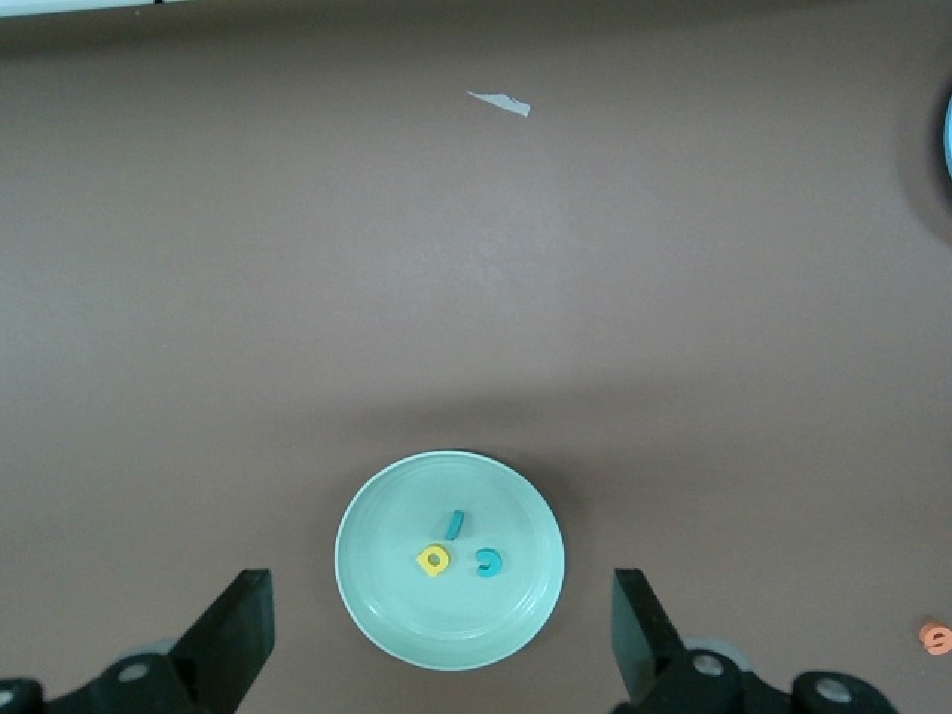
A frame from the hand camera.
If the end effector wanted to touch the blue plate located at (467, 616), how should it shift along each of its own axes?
Left: 0.2 centimeters, down: 19.7 centimeters, forward: 33.9 centimeters
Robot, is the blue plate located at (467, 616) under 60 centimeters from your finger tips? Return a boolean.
True
